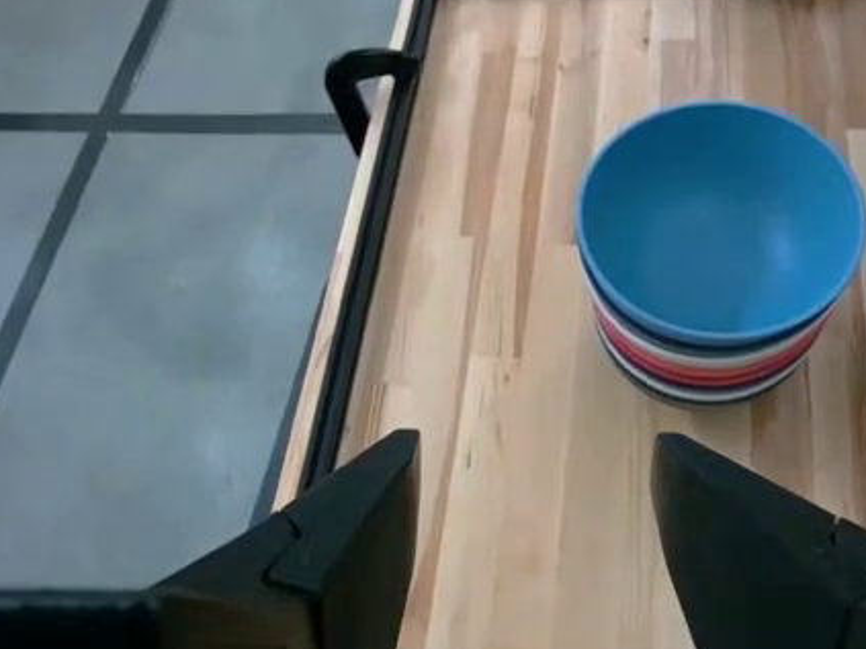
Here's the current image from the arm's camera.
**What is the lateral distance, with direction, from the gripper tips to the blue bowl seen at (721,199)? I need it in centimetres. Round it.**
14cm right

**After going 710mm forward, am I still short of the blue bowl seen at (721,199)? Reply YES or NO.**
NO

